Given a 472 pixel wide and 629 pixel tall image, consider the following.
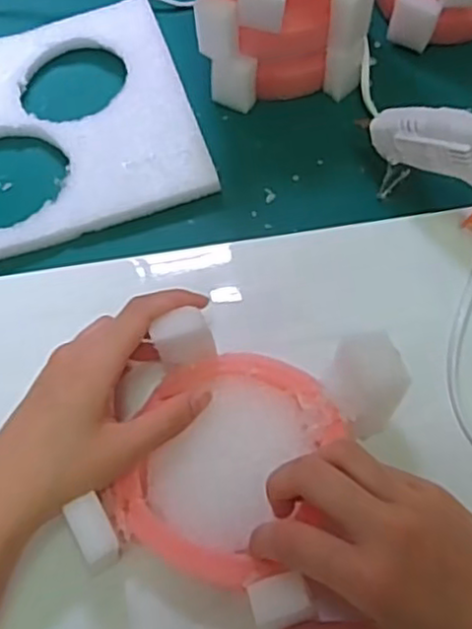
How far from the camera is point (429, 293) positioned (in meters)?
0.399

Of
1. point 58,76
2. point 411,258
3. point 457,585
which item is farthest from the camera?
point 58,76

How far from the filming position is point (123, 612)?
0.346 meters

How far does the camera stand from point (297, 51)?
43.5cm

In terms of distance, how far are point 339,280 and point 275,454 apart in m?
0.111

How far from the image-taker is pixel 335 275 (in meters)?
0.407

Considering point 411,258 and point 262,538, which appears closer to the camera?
point 262,538

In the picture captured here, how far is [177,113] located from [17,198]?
117 mm

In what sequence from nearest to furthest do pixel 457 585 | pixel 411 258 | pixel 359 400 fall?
pixel 457 585 → pixel 359 400 → pixel 411 258

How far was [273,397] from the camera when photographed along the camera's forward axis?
0.356 meters

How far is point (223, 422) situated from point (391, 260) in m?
0.139

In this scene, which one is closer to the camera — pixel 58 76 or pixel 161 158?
pixel 161 158

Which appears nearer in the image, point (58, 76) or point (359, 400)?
point (359, 400)

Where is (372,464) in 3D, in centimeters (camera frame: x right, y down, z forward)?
(5.8, 6.1, 31.1)

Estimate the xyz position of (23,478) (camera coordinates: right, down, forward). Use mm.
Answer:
(-89, 66, 309)

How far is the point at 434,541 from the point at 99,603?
0.155 meters

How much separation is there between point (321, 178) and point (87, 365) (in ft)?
0.663

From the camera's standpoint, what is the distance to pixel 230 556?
0.330m

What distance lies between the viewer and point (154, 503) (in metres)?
0.340

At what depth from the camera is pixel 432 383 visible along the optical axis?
1.242 feet

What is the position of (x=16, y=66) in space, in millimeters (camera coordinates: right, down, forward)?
(-158, -177, 478)

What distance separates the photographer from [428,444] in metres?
0.366

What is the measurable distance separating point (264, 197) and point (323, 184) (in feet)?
0.130
